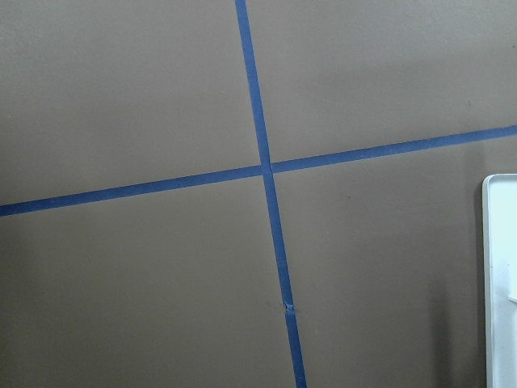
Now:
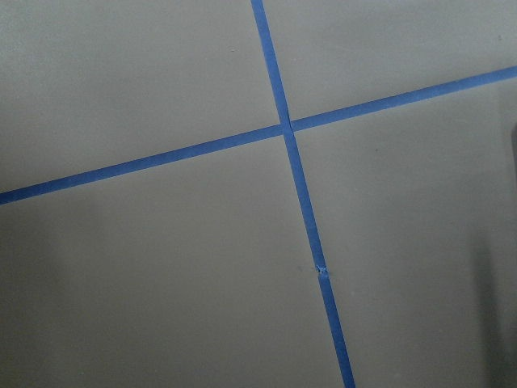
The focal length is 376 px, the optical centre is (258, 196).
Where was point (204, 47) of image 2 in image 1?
[195, 86]
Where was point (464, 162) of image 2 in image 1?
[429, 215]
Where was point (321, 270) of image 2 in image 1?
[289, 307]
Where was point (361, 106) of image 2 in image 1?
[337, 155]
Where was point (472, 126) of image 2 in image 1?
[439, 182]
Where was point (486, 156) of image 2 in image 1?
[449, 211]
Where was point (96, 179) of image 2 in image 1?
[79, 203]
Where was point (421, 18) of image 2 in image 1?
[399, 78]
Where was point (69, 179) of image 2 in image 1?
[52, 201]
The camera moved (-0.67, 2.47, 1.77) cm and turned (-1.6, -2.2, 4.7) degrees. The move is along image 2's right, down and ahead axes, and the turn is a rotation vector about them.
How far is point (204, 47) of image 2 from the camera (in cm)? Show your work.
Match in image 1: (195, 86)
Lens distortion: small
With the camera's turn undone = (195, 86) rotated by (1.6, 2.2, -4.7) degrees = (200, 80)
Shift in y = 80 − 47 = 33 px
Pixels from centre = 80 − 196 = -116 px
Depth = (focal length × move down − pixels from centre × move ahead) / shift = (376 × 2.47 − (-116) × 1.77) / 33 = (928.72 − (-205.32)) / 33 = 1134.04 / 33 = 34.4 cm
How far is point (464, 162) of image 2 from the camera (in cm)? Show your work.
Match in image 1: (429, 215)
Lens distortion: small
With the camera's turn undone = (429, 215) rotated by (1.6, 2.2, -4.7) degrees = (447, 190)
Shift in y = 190 − 162 = 28 px
Pixels from centre = 190 − 196 = -6 px
Depth = (focal length × move down − pixels from centre × move ahead) / shift = (376 × 2.47 − (-6) × 1.77) / 28 = (928.72 − (-10.62)) / 28 = 939.34 / 28 = 33.5 cm
